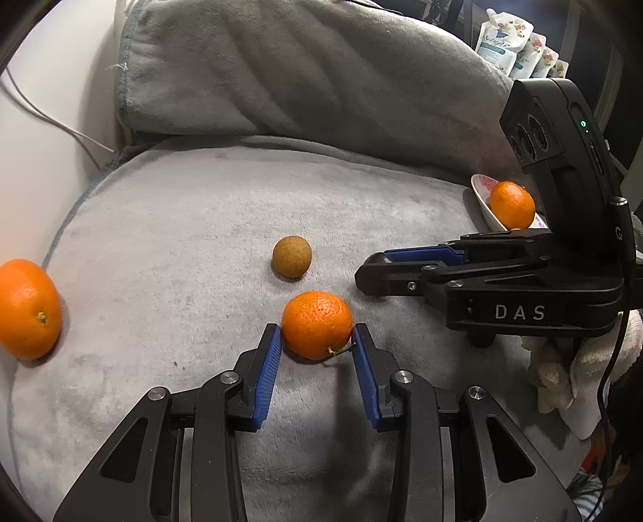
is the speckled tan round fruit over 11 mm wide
Yes.
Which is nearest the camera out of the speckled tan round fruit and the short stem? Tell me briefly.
The short stem is closer to the camera.
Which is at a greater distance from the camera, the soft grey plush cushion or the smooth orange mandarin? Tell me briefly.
The smooth orange mandarin sits farther back.
